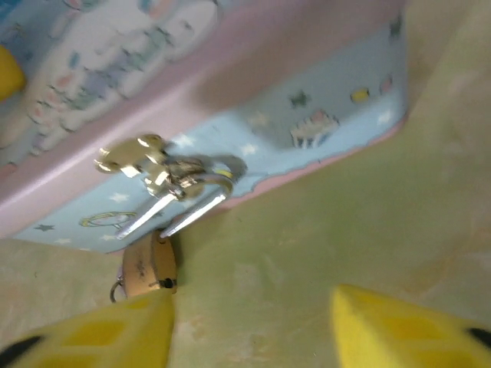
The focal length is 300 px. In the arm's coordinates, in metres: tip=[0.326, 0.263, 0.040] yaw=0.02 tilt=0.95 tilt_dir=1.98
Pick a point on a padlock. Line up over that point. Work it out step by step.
Padlock: pixel (147, 268)
Where the gripper would land: (290, 303)
Offset right in the picture ≈ -0.061 m
Offset up in the picture ≈ 0.016 m
Picture right, in the arm's axes = (cos(yaw), sin(yaw)) = (cos(0.02), sin(0.02)) = (1.000, 0.020)
Picture up, in the arm's axes = (-sin(yaw), cos(yaw)) = (-0.020, 1.000)
Move = offset right × picture right + offset up × picture up = -0.061 × (1.000, 0.020) + 0.016 × (-0.020, 1.000) = (-0.061, 0.015) m
Target = tip + move = (0.326, 0.263) + (-0.061, 0.015) = (0.265, 0.278) m
Distance to move = √((-0.061)² + 0.015²) = 0.063 m
Lined up before moving (within 0.02 m)? 0.063 ≥ 0.02, so no
